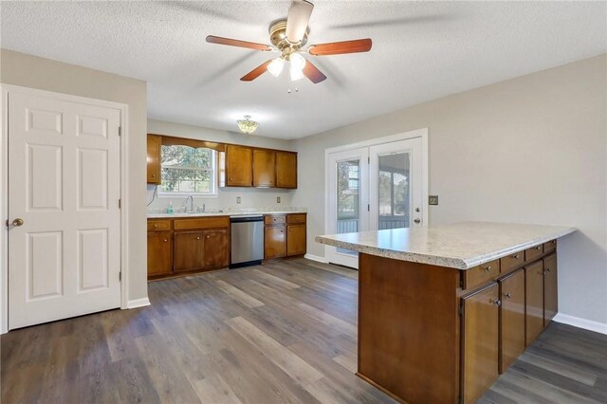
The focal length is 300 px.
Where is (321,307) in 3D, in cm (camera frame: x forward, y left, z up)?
(305, -19, -109)

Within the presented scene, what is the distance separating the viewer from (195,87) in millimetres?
3268

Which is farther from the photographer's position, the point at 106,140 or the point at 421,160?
the point at 421,160

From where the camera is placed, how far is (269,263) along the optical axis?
5.16 meters

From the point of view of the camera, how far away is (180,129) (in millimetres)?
4773

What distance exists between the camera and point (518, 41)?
7.54 feet

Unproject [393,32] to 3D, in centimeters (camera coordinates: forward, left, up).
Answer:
(219, -66, 125)

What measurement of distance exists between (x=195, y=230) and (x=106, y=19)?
2906 mm

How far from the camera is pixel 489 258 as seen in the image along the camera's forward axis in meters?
1.43

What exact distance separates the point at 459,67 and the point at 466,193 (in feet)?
4.47

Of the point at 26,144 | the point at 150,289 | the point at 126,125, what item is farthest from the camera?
the point at 150,289

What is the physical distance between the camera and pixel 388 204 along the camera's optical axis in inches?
165

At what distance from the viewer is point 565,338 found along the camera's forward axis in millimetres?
2416

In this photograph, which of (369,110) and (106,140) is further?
(369,110)

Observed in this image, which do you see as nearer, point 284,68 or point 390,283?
point 390,283

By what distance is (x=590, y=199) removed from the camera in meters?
2.55

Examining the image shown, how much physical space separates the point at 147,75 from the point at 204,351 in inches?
102

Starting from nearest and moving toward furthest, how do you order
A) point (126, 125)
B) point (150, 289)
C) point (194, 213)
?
point (126, 125), point (150, 289), point (194, 213)

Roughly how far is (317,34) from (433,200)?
2.42 metres

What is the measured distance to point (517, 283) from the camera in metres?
1.93

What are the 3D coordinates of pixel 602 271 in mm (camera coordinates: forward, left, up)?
(2527, -2546, -593)

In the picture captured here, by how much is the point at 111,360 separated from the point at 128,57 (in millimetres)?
2415

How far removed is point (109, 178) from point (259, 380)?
7.77 ft
